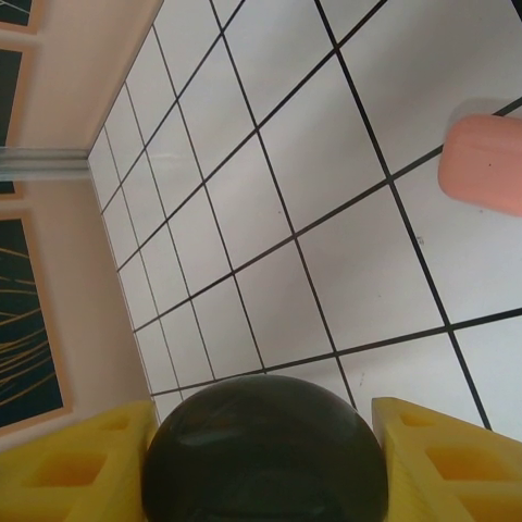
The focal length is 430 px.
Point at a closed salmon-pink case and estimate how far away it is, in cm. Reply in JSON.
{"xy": [507, 165], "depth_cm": 20.4}
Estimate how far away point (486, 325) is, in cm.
24.3
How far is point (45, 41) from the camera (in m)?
0.507
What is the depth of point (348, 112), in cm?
29.5
